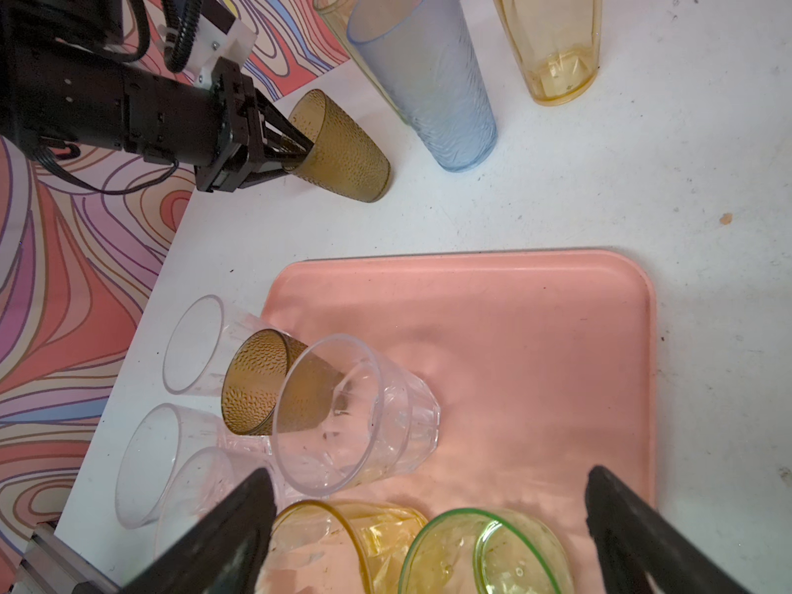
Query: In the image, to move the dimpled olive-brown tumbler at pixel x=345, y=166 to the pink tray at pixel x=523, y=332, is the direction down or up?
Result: Down.
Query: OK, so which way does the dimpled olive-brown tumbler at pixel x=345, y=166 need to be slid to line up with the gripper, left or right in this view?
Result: Right.
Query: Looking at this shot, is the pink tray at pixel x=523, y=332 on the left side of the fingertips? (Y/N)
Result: N.
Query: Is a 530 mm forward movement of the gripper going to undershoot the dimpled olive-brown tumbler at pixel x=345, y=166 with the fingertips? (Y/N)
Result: N.
